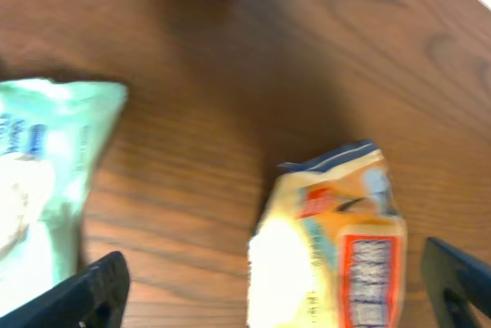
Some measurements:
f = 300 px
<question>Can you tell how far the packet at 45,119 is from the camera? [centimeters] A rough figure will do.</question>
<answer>13 cm.</answer>
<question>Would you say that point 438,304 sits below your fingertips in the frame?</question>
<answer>Yes.</answer>
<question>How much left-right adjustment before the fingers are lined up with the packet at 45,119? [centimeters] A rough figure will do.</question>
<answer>10 cm to the left.</answer>
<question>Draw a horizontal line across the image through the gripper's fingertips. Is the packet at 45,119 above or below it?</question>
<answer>Above.</answer>
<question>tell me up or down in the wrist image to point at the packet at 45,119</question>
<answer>Up.</answer>
